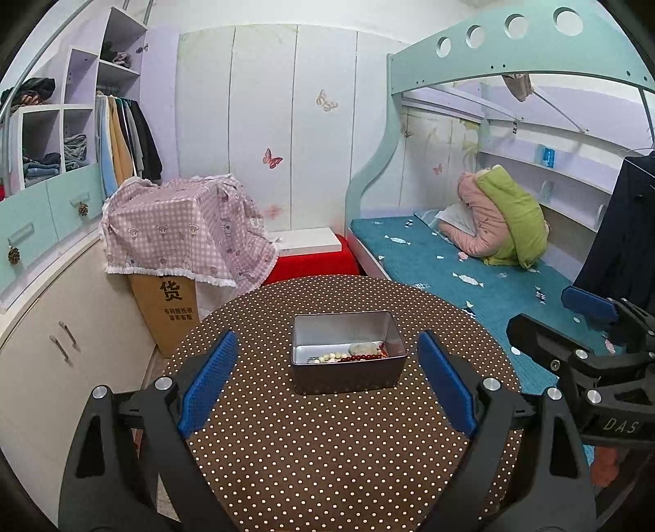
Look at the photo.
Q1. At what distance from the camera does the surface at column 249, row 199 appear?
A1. 1.32 metres, roughly.

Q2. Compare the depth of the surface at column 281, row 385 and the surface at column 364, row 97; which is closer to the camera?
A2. The surface at column 281, row 385 sits closer.

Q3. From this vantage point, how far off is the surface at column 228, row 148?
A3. Maybe 1.35 metres.

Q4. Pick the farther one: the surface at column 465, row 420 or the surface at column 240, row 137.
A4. Farther: the surface at column 240, row 137

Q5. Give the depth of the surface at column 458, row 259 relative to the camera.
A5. It's about 1.25 metres away.

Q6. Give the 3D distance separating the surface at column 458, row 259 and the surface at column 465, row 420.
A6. Estimated: 1.37 metres.

